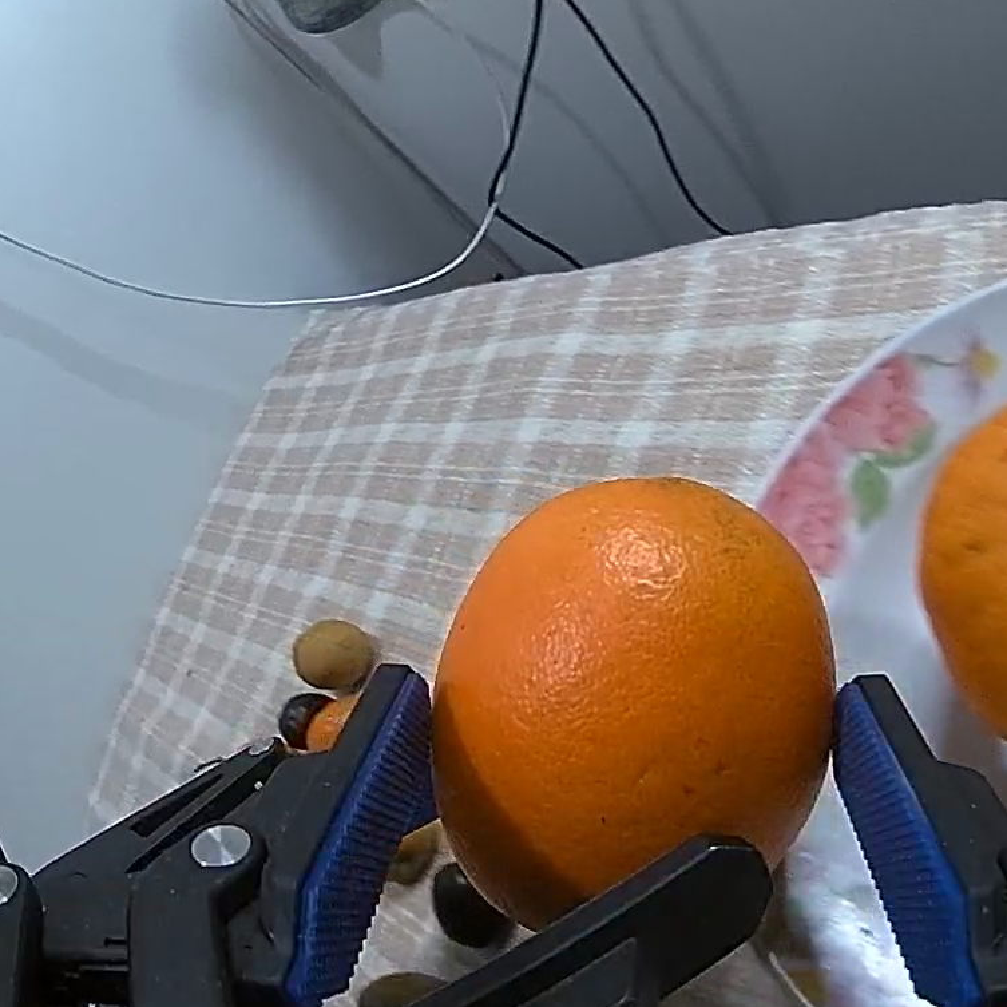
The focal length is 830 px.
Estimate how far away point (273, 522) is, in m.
0.39
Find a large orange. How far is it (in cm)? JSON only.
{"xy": [634, 667], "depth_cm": 10.1}
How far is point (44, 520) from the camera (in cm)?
38.1
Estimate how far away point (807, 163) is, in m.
0.44
